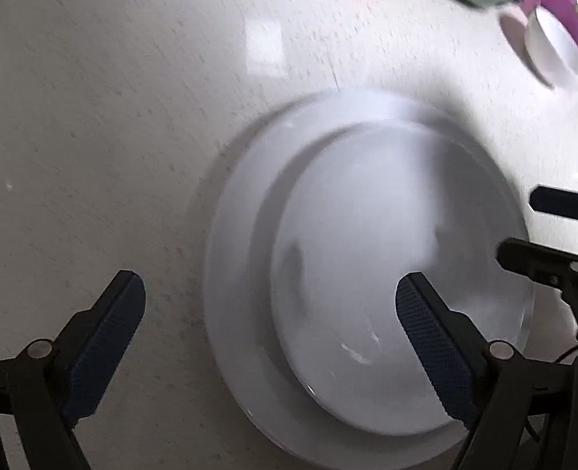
In this photo, of pixel (400, 0) and pixel (374, 152), the one closer to the camera is pixel (374, 152).
Pixel (28, 295) is at a depth of 14.1 centimetres.
The range from the camera to pixel (270, 178) is 17.8 centimetres.
The distance between the camera and pixel (50, 207) comes out to 15.3 centimetres.
The camera sees pixel (387, 361) at a depth of 18.3 centimetres.
The camera is separated from pixel (93, 52) by 17.3 centimetres.
The direct distance between pixel (387, 361) and pixel (93, 52) works out to 25.7 centimetres.
